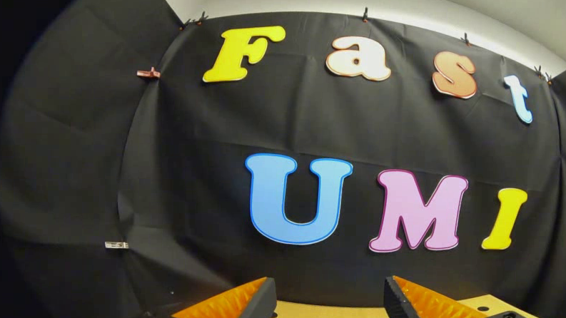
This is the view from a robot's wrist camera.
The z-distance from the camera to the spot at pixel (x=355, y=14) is 31.9 inches.
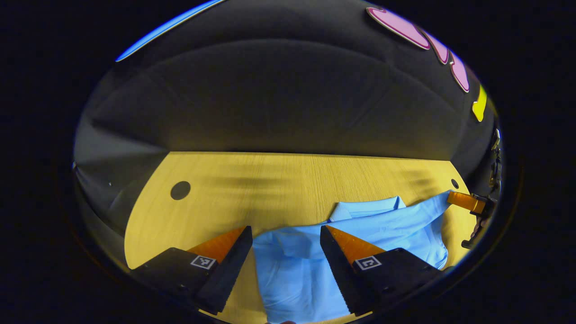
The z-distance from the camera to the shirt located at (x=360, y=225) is 8.2 inches.
